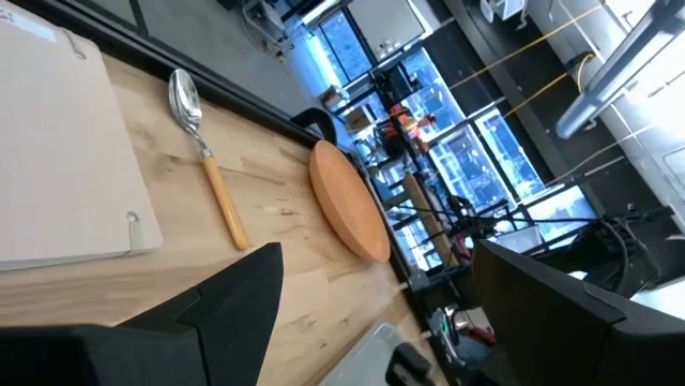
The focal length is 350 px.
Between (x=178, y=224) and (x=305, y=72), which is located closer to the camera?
(x=178, y=224)

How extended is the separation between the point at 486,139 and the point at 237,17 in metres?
3.141

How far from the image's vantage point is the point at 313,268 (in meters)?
0.441

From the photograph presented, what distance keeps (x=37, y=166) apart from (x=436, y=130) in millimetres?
4434

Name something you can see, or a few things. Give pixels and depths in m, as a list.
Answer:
- plate (348, 204): 0.676 m
- spoon (203, 150): 0.345 m

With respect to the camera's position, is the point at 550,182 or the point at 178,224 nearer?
the point at 178,224

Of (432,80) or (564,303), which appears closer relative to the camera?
(564,303)

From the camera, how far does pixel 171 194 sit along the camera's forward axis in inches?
11.33

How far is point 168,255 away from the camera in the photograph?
255 millimetres

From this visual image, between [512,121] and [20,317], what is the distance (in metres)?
4.695

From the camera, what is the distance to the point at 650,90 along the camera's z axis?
3.323 metres

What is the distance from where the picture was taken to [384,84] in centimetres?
435.0

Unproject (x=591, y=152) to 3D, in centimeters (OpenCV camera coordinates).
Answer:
(289.0, -51.5, 403.9)

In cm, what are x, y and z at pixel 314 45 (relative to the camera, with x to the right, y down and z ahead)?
(-42.9, -204.3, 468.2)

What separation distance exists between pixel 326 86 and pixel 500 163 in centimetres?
243.4

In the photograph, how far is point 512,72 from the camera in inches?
165.35

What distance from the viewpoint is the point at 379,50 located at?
448.9cm

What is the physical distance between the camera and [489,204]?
13.904ft
